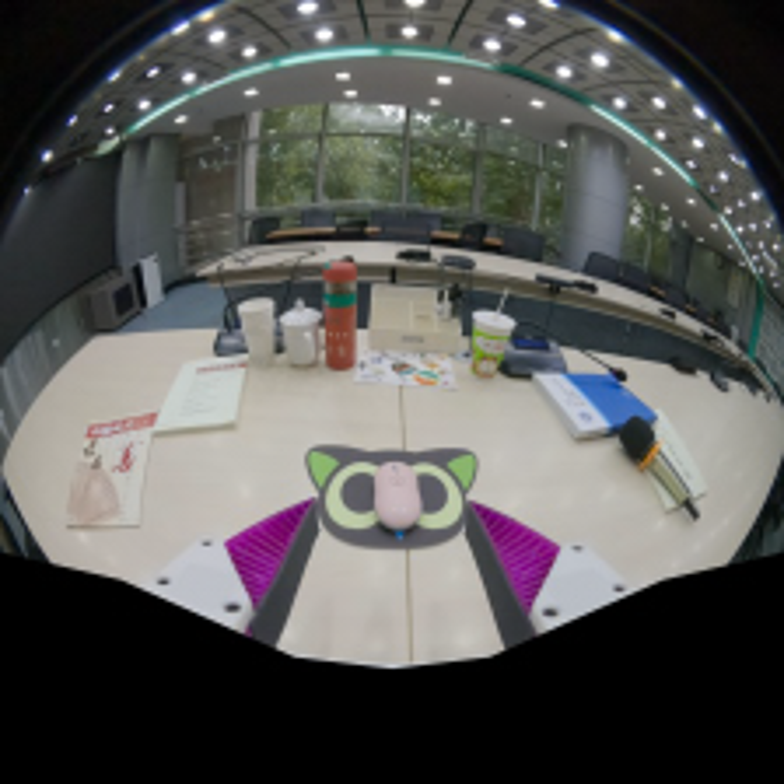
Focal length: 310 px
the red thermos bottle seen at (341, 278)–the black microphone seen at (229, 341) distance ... 0.345 m
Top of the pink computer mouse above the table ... 0.034 m
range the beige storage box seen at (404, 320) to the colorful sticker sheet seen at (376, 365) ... 0.149 m
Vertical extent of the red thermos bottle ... 0.209 m
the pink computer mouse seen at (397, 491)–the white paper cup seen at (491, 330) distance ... 0.374 m
